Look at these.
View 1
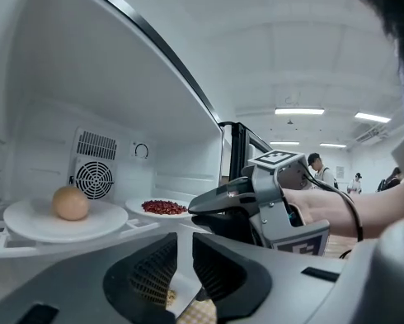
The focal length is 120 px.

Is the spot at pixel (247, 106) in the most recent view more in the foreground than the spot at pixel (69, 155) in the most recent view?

nope

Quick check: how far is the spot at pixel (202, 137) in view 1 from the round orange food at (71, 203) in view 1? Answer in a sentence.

My estimate is 28.3 centimetres.

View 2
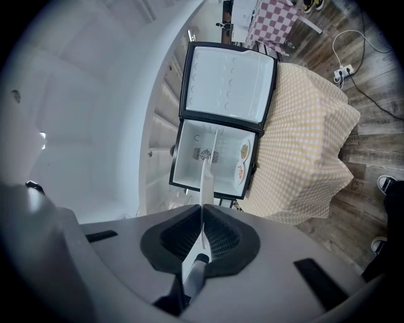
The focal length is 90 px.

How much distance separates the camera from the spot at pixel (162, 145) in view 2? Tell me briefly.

431.1 centimetres or so.

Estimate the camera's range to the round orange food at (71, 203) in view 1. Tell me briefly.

Maybe 9.0 centimetres.

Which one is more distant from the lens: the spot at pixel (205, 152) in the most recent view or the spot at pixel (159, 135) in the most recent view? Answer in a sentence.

My answer is the spot at pixel (159, 135) in the most recent view.

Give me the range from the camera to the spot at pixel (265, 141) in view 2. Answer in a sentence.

Its depth is about 46.8 centimetres.

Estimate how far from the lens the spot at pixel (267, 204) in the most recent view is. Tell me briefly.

About 35.3 centimetres.

